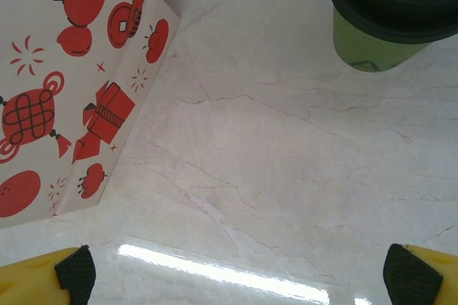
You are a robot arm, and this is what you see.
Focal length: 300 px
gripper-frame offset to the green paper cup @ x=392, y=11 - right 3 in, up 3 in, forward 4 in
